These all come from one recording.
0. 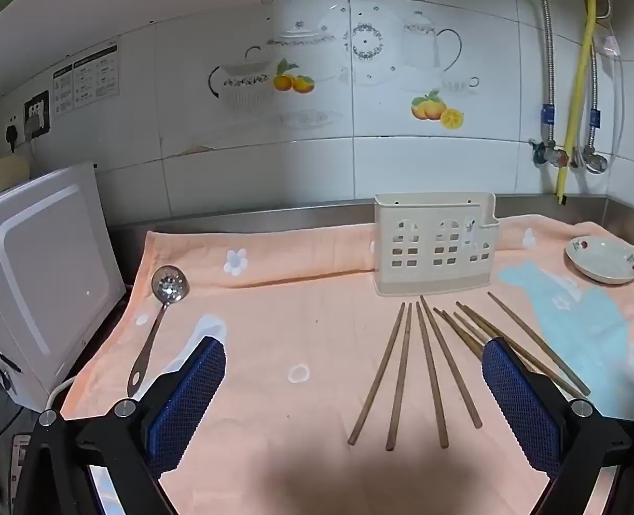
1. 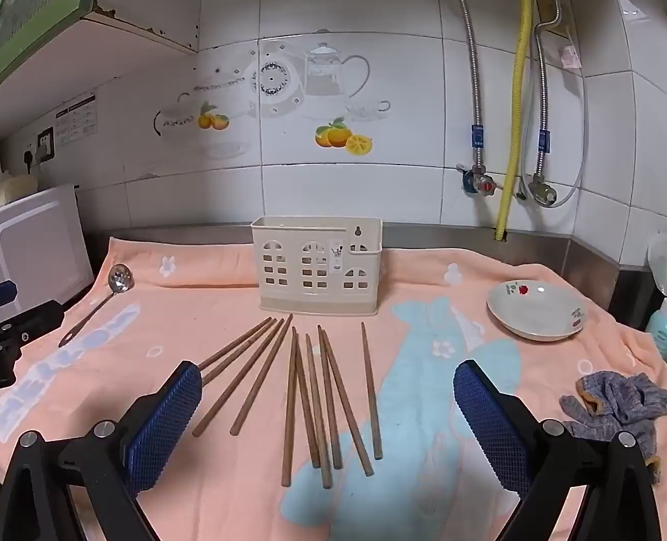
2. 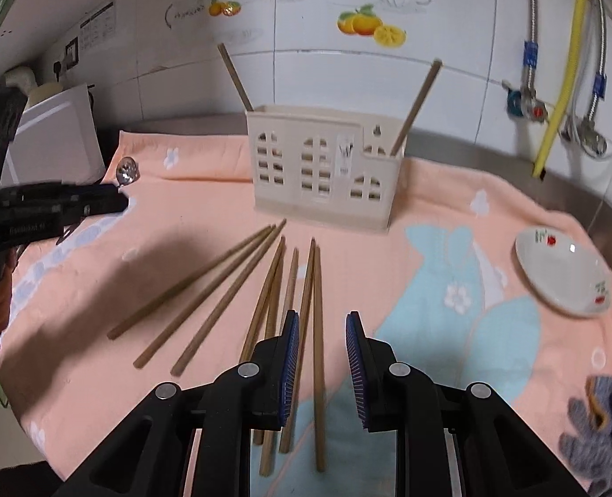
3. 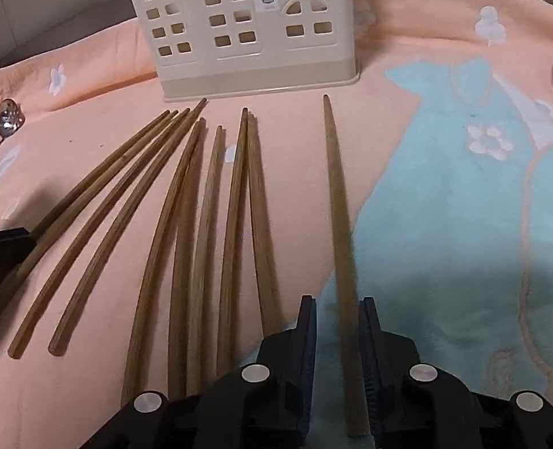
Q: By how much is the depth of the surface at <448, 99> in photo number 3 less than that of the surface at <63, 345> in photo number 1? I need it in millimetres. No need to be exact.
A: 132 mm
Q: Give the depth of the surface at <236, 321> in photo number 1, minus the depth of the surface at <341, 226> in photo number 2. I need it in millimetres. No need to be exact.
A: 116 mm
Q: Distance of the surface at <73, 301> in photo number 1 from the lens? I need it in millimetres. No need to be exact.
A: 508 mm
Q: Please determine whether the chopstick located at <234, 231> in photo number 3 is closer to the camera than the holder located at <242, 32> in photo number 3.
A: yes
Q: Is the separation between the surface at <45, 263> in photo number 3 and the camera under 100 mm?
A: no
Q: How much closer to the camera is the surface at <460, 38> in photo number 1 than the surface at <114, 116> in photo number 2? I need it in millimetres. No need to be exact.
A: 82 mm
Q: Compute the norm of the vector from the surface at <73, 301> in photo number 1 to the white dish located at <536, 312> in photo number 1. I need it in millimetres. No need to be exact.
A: 926 mm
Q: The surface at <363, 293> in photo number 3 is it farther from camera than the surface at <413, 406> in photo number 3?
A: yes
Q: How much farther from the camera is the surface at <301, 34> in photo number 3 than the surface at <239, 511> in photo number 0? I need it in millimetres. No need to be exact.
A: 58 mm
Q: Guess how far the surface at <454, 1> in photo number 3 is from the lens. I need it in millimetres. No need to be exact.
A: 273 mm
